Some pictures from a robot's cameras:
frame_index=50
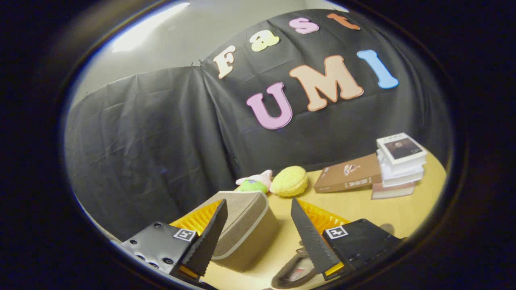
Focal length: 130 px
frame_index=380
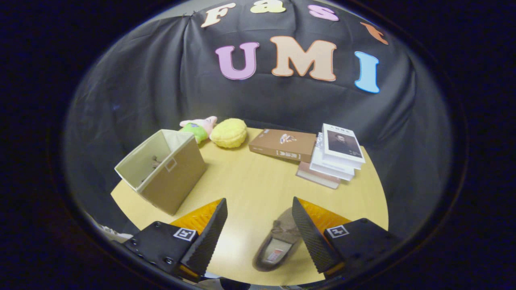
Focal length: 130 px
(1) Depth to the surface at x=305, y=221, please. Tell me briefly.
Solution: The surface at x=305, y=221 sits 0.095 metres from the camera.
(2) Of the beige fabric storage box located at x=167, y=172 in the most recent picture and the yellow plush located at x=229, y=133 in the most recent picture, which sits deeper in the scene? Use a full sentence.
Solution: Between the beige fabric storage box located at x=167, y=172 in the most recent picture and the yellow plush located at x=229, y=133 in the most recent picture, the one lying at greater depth is the yellow plush.
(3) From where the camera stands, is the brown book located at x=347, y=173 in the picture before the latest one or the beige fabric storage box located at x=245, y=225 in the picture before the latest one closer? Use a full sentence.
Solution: From the camera's viewpoint, the closer of the brown book located at x=347, y=173 in the picture before the latest one and the beige fabric storage box located at x=245, y=225 in the picture before the latest one is the beige fabric storage box.
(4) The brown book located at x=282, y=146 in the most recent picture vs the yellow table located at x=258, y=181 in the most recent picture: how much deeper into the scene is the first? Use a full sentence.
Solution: The range offset of the brown book located at x=282, y=146 in the most recent picture beyond the yellow table located at x=258, y=181 in the most recent picture is 0.077 metres.
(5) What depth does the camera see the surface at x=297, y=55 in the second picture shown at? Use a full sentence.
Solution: The distance between the lens and the surface at x=297, y=55 in the second picture shown is 0.510 metres.
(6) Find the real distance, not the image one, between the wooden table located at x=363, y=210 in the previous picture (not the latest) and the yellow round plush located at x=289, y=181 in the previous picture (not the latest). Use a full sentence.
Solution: The yellow round plush located at x=289, y=181 in the previous picture (not the latest) lies at a distance from the wooden table located at x=363, y=210 in the previous picture (not the latest) of about 0.316 metres.
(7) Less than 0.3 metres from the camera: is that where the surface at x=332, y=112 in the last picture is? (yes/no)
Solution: No.
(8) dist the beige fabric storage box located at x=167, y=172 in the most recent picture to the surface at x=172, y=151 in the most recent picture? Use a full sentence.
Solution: Measured in 3D, the distance from the beige fabric storage box located at x=167, y=172 in the most recent picture to the surface at x=172, y=151 in the most recent picture is 0.235 metres.
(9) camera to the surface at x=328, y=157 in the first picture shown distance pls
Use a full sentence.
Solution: Along the camera's viewing axis, the surface at x=328, y=157 in the first picture shown is 0.741 metres out.
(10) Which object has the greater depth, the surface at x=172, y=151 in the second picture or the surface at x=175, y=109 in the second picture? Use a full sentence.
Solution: Comparing the surface at x=175, y=109 in the second picture and the surface at x=172, y=151 in the second picture, the more distant object is the surface at x=175, y=109 in the second picture.
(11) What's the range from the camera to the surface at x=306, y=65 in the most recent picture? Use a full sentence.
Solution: The surface at x=306, y=65 in the most recent picture lies at roughly 0.530 metres from the camera.
